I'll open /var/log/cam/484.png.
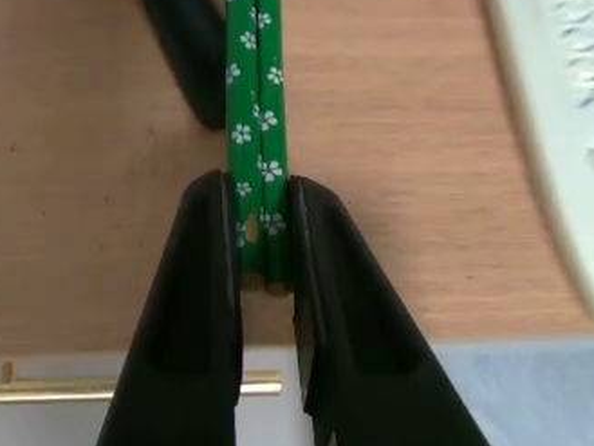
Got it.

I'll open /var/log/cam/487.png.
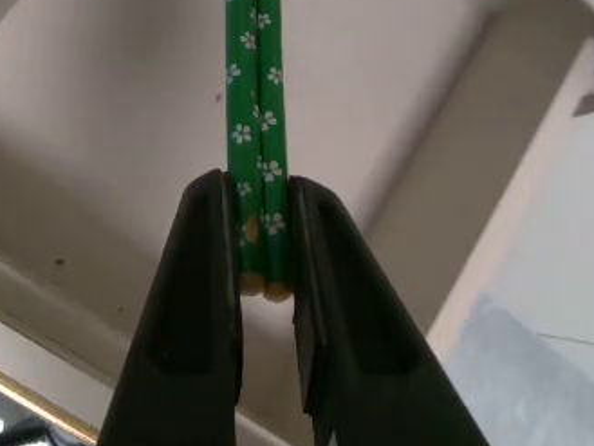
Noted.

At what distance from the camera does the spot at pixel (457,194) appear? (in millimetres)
416 millimetres

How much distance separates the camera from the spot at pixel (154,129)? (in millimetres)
435 millimetres

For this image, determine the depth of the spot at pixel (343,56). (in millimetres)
464 millimetres

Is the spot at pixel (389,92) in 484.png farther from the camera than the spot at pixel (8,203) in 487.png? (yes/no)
No

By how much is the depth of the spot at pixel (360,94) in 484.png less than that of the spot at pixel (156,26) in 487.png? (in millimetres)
248 millimetres

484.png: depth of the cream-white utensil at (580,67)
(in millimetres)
185 millimetres

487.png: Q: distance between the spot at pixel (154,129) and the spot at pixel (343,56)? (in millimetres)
156 millimetres

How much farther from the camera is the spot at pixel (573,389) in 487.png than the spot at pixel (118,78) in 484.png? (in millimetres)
892 millimetres

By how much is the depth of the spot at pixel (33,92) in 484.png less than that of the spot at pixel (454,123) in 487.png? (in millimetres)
309 millimetres

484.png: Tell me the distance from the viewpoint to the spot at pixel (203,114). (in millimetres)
164 millimetres

